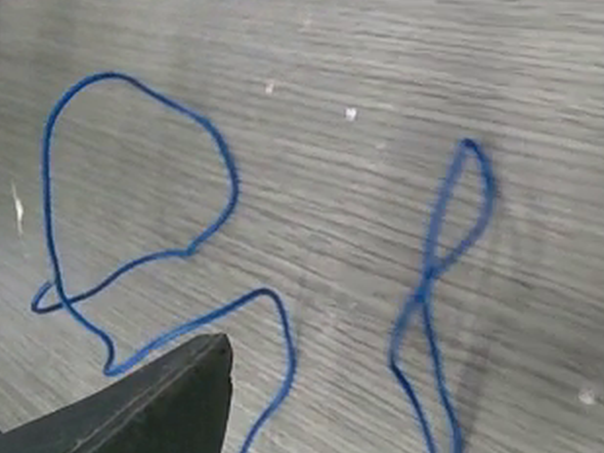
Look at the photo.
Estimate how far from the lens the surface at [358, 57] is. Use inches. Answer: 7.9 inches
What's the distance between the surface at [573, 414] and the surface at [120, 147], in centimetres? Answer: 19.4 centimetres
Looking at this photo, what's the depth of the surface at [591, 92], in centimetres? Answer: 15.1 centimetres
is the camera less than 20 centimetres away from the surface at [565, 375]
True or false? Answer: true
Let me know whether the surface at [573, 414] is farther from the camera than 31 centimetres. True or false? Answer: false
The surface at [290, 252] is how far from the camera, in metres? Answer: 0.218 metres
